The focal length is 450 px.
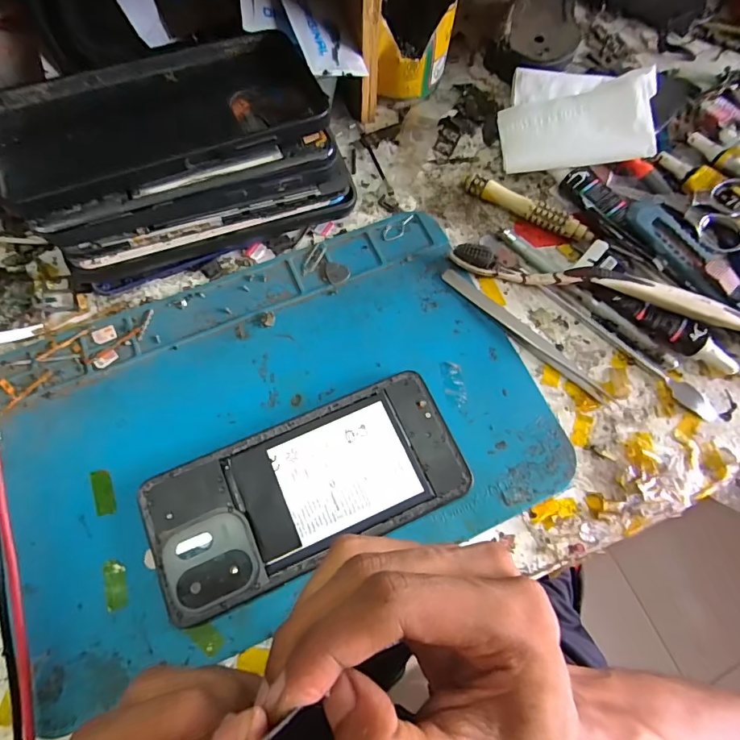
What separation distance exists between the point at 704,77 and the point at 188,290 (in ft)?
1.403

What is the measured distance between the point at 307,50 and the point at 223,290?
15.0 cm

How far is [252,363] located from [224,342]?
0.022 m

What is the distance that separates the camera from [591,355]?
0.274 m

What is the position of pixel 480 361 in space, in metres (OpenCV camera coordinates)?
(0.066, -0.005, 0.268)

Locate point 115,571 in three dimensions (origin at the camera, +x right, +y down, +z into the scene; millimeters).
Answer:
(-127, 100, 224)

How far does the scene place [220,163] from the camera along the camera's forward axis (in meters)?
0.230

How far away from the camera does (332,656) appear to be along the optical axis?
0.384 ft

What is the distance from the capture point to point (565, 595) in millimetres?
542

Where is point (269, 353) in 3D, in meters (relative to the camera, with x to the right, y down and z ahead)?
(-0.059, -0.010, 0.266)

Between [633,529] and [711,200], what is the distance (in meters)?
0.224

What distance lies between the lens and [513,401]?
261mm

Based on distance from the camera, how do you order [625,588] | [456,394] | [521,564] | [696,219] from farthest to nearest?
[625,588], [696,219], [456,394], [521,564]

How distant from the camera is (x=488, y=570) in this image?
14.7 cm

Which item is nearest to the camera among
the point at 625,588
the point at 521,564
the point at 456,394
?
the point at 521,564

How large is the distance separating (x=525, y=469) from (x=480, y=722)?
0.138 meters

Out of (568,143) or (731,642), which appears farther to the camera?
(731,642)

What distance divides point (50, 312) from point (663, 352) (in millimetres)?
367

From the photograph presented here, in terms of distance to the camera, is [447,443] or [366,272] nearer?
[447,443]

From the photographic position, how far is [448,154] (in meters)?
0.324

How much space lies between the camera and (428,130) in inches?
12.59

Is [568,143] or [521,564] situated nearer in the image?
[521,564]

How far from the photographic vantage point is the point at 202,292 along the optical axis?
27.9 centimetres
